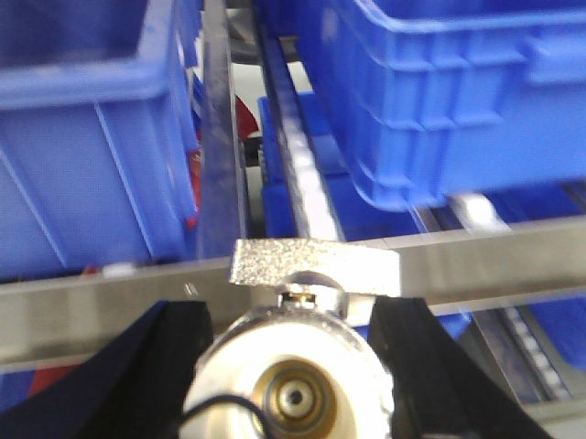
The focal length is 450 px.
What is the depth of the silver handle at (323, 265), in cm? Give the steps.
Physical size: about 7.4 cm
Opposite edges: (233, 258), (399, 271)
Size in pixels = sqrt((399 - 233)^2 + (271 - 258)^2) = 167 px
Depth = focal length * physical size / size in pixels = 450 * 7.4 / 167 = 19.9 cm
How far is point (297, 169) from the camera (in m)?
0.46
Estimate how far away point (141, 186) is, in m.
0.33
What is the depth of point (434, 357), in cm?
8.7
